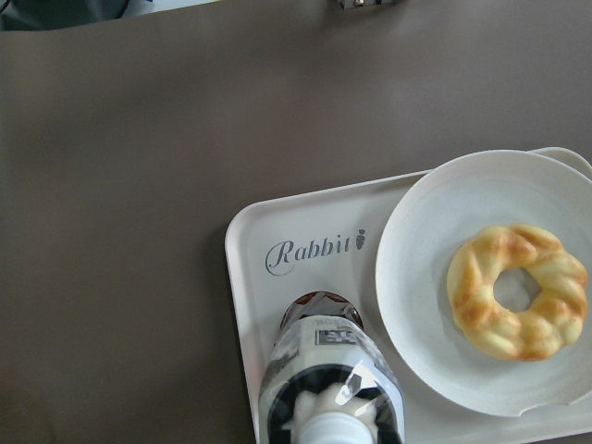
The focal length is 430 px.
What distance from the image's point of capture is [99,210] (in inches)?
14.83

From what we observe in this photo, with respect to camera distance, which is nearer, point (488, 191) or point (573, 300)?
point (573, 300)

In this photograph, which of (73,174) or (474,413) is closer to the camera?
(474,413)

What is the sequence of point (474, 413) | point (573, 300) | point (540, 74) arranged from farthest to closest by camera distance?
point (540, 74) → point (474, 413) → point (573, 300)

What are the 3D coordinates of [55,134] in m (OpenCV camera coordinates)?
(-0.218, -0.078, 0.387)

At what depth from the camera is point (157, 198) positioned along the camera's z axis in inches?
14.77

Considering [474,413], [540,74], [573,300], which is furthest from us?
[540,74]

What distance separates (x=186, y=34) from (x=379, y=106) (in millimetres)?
188

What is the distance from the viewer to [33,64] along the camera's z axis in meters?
0.40

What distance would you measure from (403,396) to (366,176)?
183 millimetres

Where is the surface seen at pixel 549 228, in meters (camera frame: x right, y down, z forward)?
(0.204, 0.006, 0.345)

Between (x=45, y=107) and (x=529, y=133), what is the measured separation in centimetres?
42.9

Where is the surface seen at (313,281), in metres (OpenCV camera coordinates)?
(0.013, 0.051, 0.358)

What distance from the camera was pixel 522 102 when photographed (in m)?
0.37

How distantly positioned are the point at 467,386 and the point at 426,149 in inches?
7.65

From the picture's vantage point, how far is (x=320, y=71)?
379mm

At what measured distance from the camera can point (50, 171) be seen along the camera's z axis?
383 mm

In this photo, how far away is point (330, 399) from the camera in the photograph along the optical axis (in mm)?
171

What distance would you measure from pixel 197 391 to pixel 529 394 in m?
0.26

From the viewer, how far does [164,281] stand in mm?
367

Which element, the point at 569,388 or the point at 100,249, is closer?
the point at 569,388

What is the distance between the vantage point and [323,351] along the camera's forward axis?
0.632 ft

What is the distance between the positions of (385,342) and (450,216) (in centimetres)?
11.7
